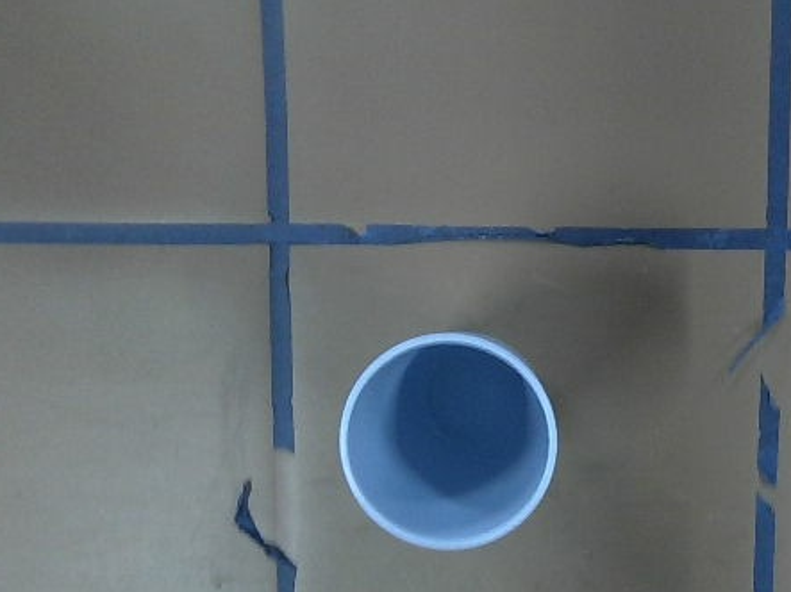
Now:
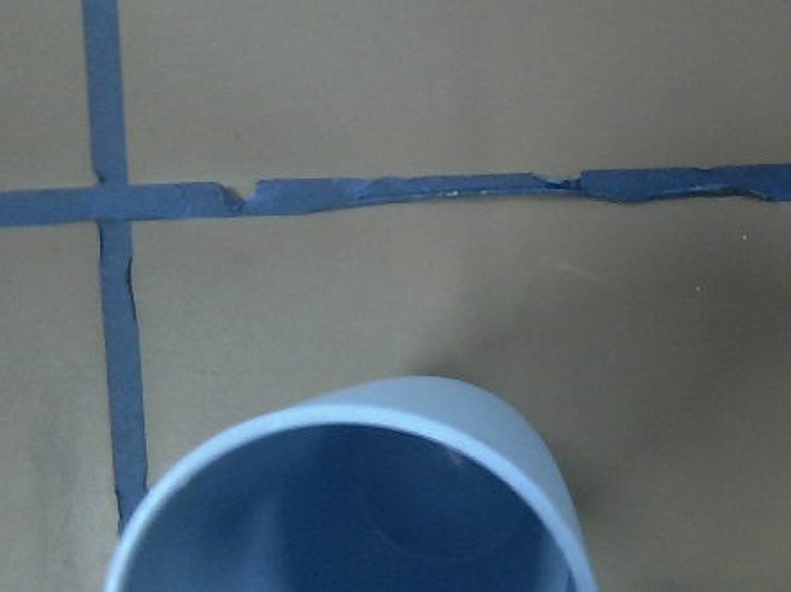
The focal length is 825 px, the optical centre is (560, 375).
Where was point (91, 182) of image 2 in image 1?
[266, 220]
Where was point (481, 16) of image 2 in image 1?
[501, 138]
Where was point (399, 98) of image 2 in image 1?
[452, 181]
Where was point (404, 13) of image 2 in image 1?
[457, 133]
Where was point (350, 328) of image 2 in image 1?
[418, 312]
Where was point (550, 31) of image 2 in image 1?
[540, 148]
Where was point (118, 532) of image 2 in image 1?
[273, 429]
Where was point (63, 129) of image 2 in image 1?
[250, 189]
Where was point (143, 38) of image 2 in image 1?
[302, 138]
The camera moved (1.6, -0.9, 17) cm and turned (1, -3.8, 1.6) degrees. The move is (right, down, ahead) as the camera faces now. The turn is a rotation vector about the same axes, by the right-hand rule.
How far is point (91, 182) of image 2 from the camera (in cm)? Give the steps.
Same point in image 1: (266, 220)
Lens distortion: small
Corrected for the turn = (266, 220) rotated by (-1, 3.8, -1.6) degrees = (323, 245)
Disparity in x = 323 - 91 = 232 px
Pixels from centre = 323 - 560 = -237 px
Depth = (focal length * move right - pixels from centre * move ahead) / disparity = (825 * 1.6 - (-237) * 17) / 232 = (1320 - (-4029)) / 232 = 5349 / 232 = 23.1 cm
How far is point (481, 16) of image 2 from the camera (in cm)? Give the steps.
Same point in image 1: (501, 138)
Lens distortion: small
Corrected for the turn = (501, 138) rotated by (-1, 3.8, -1.6) degrees = (550, 155)
Disparity in y = 155 - 16 = 139 px
Pixels from centre = 155 - 375 = -220 px
Depth = (focal length * move down - pixels from centre * move ahead) / disparity = (825 * (-0.9) - (-220) * 17) / 139 = (-742.5 - (-3740)) / 139 = 2997.5 / 139 = 21.6 cm
